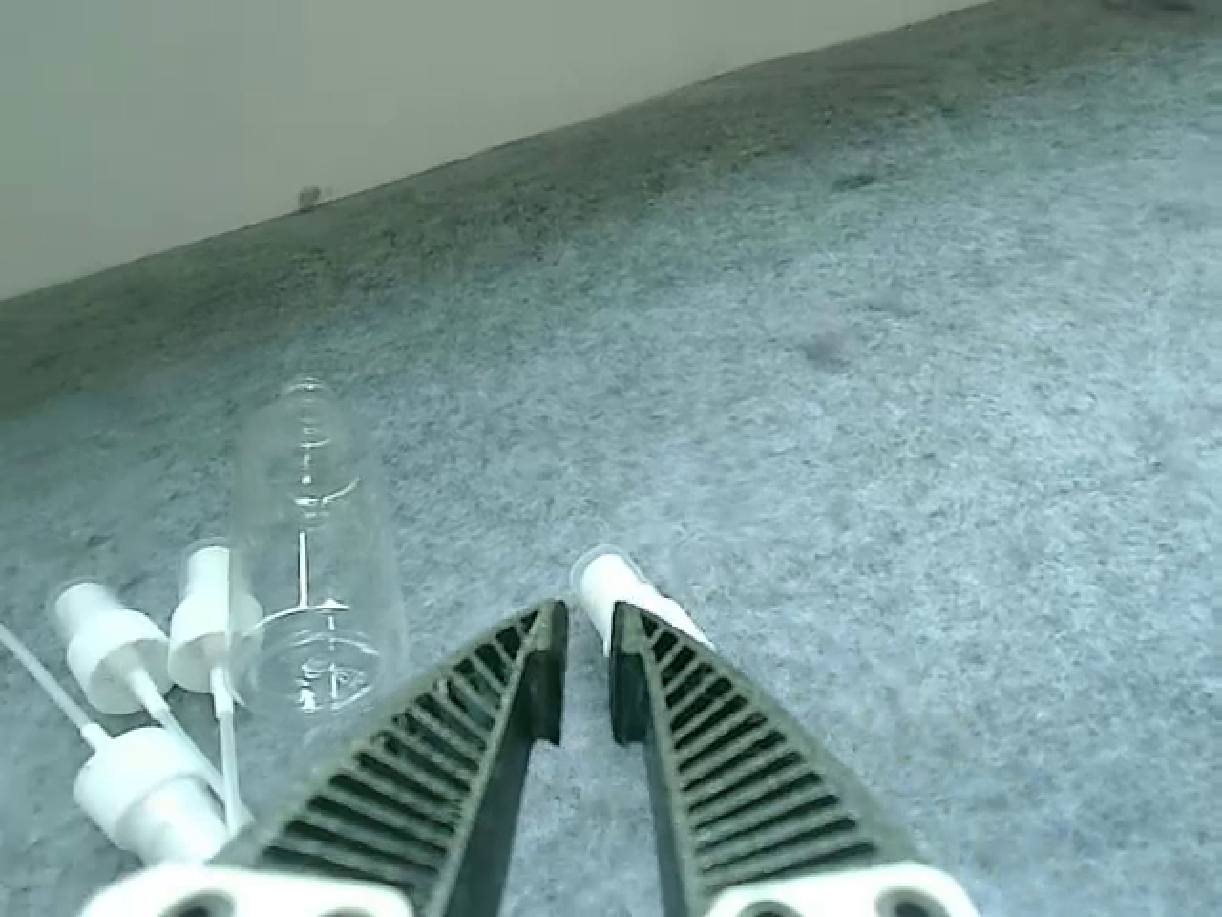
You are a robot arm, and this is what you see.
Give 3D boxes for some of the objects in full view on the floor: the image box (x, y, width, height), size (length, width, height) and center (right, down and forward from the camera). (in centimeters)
- white plastic cap: [74, 726, 153, 138], [3.5, 2.2, 2.1], [-9.9, 8.0, 19.8] cm
- white plastic cap: [168, 541, 61, 152], [4.2, 1.6, 2.1], [-10.6, 4.3, 23.5] cm
- white plastic cap: [52, 581, 118, 133], [4.1, 2.2, 2.1], [-13.2, 4.9, 23.5] cm
- clear plastic bottle: [229, 378, 176, 336], [13.4, 4.6, 1.6], [-9.4, 1.4, 26.3] cm

